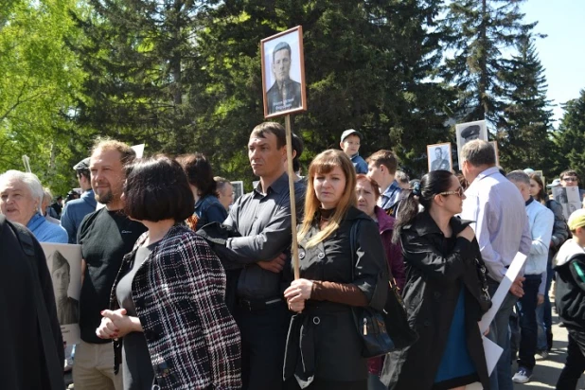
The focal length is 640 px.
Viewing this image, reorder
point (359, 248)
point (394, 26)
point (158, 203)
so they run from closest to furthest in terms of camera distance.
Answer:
1. point (158, 203)
2. point (359, 248)
3. point (394, 26)

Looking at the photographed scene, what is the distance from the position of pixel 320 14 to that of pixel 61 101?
14.5m

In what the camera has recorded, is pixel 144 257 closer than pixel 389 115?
Yes

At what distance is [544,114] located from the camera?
43.1 m

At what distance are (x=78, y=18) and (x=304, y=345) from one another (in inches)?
1157

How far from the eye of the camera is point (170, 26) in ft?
88.4

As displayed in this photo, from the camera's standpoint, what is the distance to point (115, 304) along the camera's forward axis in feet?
10.8

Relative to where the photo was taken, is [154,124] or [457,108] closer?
[154,124]

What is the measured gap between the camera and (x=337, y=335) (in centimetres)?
363

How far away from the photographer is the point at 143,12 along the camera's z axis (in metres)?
27.4

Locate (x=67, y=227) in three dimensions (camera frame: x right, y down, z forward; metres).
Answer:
(-2.02, 0.29, 5.72)

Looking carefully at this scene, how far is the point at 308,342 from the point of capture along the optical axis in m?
3.60

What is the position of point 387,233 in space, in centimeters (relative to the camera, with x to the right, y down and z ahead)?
(78, 31, 523)

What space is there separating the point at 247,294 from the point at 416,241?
140 centimetres

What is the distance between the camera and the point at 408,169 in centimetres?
2991

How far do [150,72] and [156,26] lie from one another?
201 centimetres

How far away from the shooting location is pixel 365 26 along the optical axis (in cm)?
2877

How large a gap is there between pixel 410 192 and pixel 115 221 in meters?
2.16

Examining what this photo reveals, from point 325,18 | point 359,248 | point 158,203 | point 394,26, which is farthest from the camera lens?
point 394,26

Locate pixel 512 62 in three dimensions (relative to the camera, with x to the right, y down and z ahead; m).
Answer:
(13.50, -8.10, 39.16)

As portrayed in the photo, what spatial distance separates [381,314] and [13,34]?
1257 inches

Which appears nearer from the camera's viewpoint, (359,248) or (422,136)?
(359,248)

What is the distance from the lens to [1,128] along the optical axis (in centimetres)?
3122
